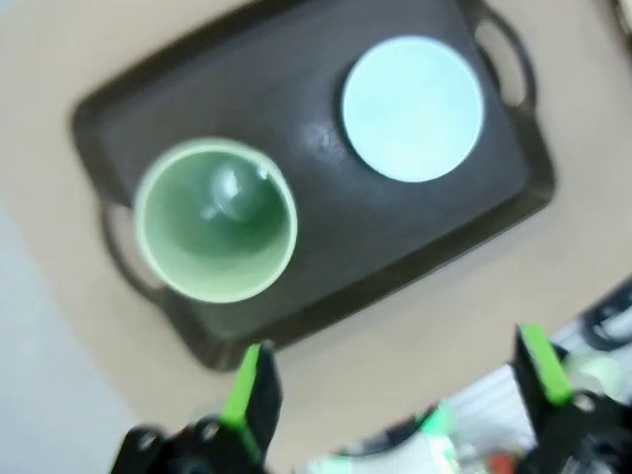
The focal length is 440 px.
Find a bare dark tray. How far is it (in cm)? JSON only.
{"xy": [255, 77], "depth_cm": 36.9}
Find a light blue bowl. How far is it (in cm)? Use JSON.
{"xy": [413, 104], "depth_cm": 34.1}
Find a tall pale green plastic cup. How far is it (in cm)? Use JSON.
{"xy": [214, 208], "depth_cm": 36.3}
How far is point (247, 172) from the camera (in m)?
0.374
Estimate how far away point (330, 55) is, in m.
0.376
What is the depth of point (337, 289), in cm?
40.8
